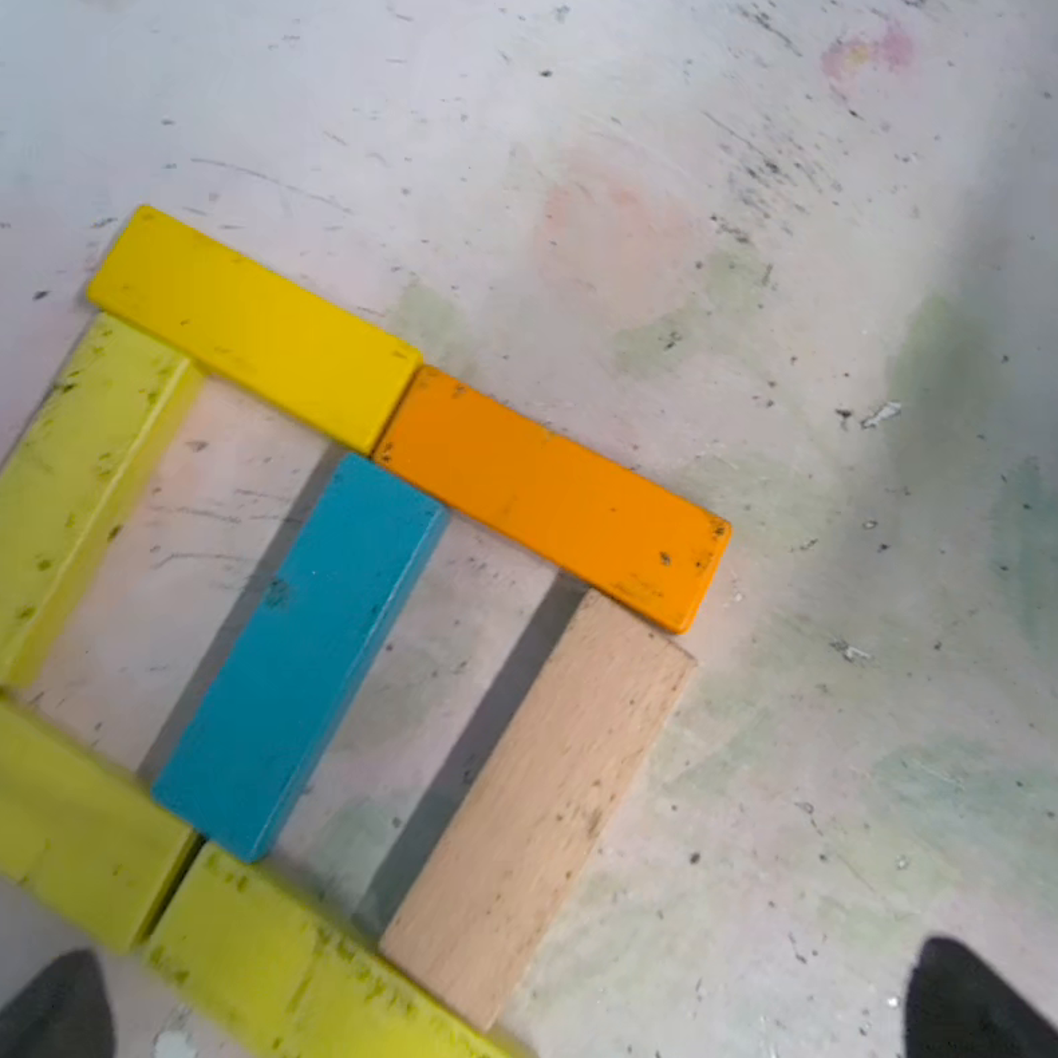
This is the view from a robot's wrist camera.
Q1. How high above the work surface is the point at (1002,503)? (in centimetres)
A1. It's 0.0 centimeters up.

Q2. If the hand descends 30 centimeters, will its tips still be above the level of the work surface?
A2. no

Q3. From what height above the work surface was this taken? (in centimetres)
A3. The camera is at 23.1 centimeters.

